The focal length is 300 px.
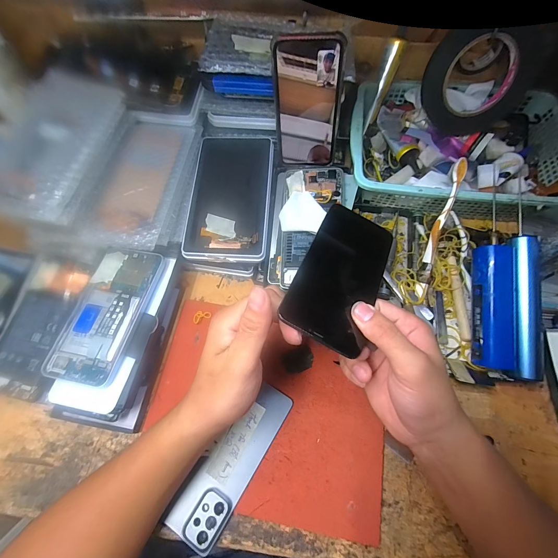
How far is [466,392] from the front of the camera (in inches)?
12.81

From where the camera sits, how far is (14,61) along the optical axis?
0.406 metres

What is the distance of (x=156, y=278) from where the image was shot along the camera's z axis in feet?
1.150

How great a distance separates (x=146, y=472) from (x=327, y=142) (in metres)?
0.393

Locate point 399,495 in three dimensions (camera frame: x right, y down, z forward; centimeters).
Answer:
(11.8, 21.1, 29.1)

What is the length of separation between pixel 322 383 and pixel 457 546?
18.4 cm

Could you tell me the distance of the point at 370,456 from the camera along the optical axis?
0.979 ft

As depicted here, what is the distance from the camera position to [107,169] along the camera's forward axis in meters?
0.343

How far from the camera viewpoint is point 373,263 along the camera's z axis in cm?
28.4

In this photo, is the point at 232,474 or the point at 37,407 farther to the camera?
the point at 37,407

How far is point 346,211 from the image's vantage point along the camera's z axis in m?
0.309

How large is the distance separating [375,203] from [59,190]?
0.365 m

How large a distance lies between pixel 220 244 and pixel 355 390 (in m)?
0.226

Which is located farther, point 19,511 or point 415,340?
point 19,511

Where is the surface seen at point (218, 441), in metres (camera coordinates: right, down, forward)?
(-0.063, 0.168, 0.308)

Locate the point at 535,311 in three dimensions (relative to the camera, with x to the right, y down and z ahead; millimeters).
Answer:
(268, 34, 310)

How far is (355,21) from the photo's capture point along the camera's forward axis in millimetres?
358

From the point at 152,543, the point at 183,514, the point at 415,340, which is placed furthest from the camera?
the point at 152,543

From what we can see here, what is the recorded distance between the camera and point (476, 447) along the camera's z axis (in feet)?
0.742

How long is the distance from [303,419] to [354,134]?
1.139 ft

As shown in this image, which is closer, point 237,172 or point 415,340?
point 415,340

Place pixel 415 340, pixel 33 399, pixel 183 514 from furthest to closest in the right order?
1. pixel 33 399
2. pixel 183 514
3. pixel 415 340

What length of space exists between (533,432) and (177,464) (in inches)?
13.80
